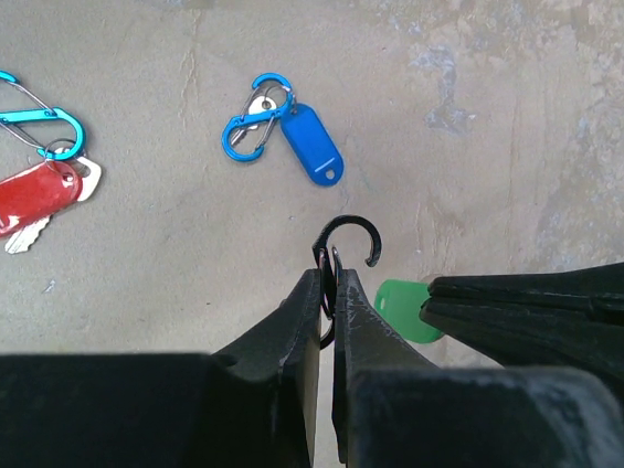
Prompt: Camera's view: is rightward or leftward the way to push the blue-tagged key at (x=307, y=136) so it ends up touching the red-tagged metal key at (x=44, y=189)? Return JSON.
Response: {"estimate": "leftward"}

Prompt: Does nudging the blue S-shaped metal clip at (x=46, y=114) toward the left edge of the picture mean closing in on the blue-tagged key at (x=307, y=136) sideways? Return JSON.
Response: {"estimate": "no"}

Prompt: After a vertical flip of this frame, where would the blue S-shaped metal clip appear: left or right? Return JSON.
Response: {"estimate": "left"}

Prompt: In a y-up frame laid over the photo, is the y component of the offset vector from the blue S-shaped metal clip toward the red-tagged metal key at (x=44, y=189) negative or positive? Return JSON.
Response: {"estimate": "negative"}

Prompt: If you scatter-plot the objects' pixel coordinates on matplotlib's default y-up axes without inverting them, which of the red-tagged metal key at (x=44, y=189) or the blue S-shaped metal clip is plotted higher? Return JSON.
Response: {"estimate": "the red-tagged metal key"}

